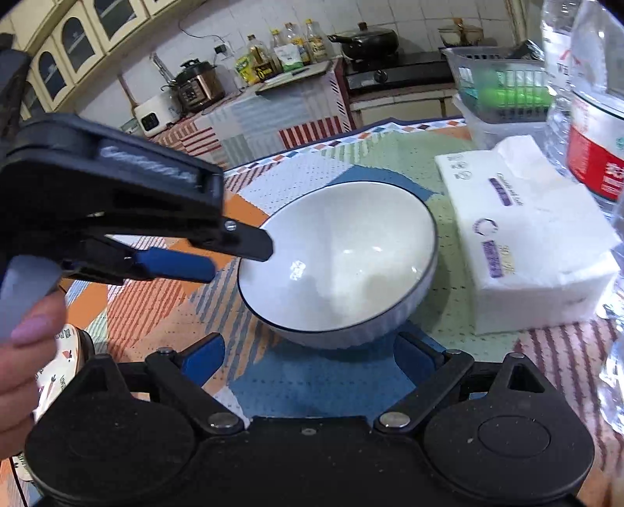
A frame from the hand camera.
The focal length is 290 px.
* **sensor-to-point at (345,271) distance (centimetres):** 19.0
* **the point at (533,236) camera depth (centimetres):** 11.7
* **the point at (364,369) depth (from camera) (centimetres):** 16.4
